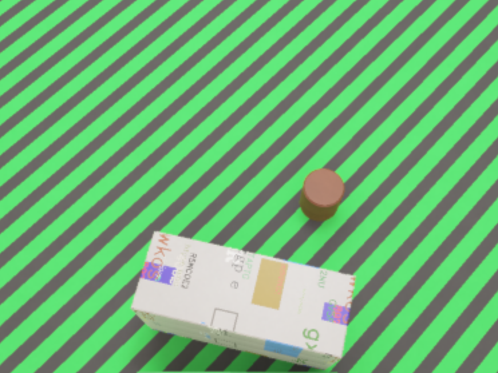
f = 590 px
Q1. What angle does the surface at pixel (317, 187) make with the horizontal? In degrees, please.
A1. About 0°

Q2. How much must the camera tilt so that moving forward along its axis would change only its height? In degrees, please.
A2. About 22°

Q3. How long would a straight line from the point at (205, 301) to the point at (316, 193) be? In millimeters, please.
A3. About 121 mm

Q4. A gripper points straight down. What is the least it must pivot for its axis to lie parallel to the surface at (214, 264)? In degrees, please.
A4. About 90°

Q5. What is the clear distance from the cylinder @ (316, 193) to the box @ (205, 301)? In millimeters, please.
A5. About 56 mm

